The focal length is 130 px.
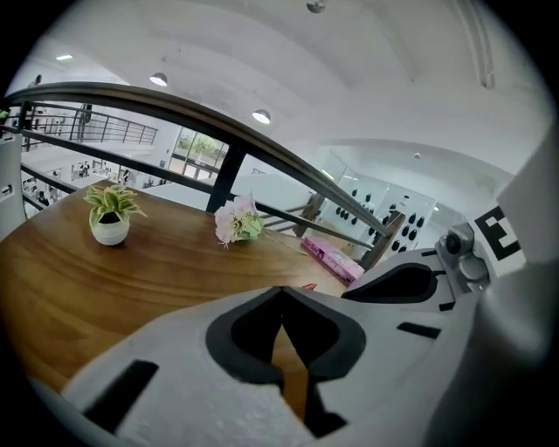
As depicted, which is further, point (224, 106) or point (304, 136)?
point (224, 106)

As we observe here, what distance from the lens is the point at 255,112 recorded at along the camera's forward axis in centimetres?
287.7

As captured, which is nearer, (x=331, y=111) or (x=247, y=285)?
(x=247, y=285)

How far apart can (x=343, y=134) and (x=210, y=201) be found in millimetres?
2703

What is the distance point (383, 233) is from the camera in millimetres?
1063

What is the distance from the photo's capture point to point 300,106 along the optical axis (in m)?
3.21

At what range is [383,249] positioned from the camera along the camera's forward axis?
3.989 ft

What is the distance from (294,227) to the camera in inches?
101.13

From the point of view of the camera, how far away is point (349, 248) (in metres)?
3.03

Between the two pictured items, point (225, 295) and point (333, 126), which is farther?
point (333, 126)

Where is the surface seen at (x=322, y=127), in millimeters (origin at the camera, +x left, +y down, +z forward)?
(-1041, -2185, 2606)

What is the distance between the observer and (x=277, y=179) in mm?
2027

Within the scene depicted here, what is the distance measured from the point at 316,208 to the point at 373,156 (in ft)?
8.87

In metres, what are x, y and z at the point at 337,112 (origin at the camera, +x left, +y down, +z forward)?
(-1.319, -2.426, 2.271)

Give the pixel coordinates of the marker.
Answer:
[308,285]

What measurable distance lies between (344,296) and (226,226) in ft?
0.75

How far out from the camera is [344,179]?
381.4 centimetres

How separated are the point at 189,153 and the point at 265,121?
9.772ft
